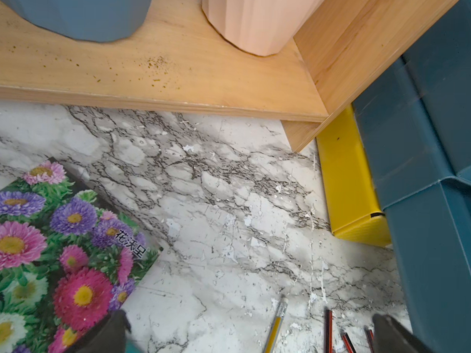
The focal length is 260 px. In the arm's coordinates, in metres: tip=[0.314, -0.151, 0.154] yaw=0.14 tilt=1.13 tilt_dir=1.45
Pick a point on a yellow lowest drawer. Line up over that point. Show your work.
Yellow lowest drawer: pixel (355, 215)
Going straight down, the gripper lands at: (158, 347)
Offset right in the image ≈ 0.183 m
Offset up in the image ≈ 0.121 m
Image right, in the arm's axes = (cos(yaw), sin(yaw)) = (cos(0.14), sin(0.14)) = (0.990, 0.140)
Image up, in the arm's axes = (-sin(yaw), cos(yaw)) = (-0.140, 0.990)
Move = offset right × image right + offset up × image up = 0.183 × (0.990, 0.140) + 0.121 × (-0.140, 0.990) = (0.164, 0.145) m
New position = tip + move = (0.314, -0.151) + (0.164, 0.145) = (0.478, -0.006) m
Distance to move = √(0.164² + 0.145²) = 0.219 m
Lined up to begin with (within 0.02 m)? 0.219 ≥ 0.02, so no
